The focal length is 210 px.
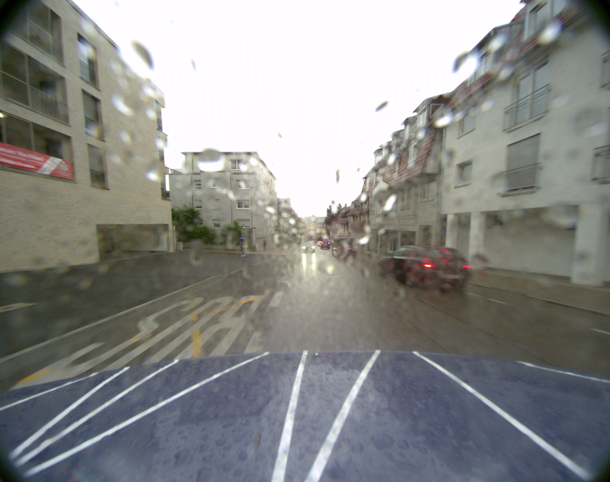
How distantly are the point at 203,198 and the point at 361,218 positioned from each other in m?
26.0

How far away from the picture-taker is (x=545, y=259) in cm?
928

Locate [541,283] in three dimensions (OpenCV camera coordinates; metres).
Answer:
(8.96, 1.51, 8.16)

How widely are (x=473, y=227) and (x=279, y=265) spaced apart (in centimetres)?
1156

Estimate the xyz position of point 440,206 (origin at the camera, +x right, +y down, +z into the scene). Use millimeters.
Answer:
(8527, -2323, 13615)

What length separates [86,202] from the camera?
1194 cm

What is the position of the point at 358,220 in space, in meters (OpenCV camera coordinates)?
(9.86, -4.39, 40.68)

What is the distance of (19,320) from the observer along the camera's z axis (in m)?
4.43

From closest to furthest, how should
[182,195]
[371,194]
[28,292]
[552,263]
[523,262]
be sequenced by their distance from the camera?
1. [28,292]
2. [552,263]
3. [523,262]
4. [371,194]
5. [182,195]

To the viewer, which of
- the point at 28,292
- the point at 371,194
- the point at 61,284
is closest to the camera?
the point at 28,292

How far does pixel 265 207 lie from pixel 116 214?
22832mm

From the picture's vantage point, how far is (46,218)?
10051mm

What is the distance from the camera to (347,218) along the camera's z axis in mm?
51496

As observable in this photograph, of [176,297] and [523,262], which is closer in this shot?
[176,297]

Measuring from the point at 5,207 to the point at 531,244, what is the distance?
22.6 meters

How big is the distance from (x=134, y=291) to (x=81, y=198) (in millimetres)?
8994

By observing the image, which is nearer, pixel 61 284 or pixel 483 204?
pixel 61 284

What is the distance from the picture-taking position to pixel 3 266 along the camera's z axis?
28.1ft

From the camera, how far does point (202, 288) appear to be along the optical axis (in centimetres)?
798

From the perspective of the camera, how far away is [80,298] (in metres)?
6.04

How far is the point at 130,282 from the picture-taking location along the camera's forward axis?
837 cm

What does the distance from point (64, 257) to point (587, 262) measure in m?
21.4

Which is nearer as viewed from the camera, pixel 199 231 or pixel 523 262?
pixel 523 262
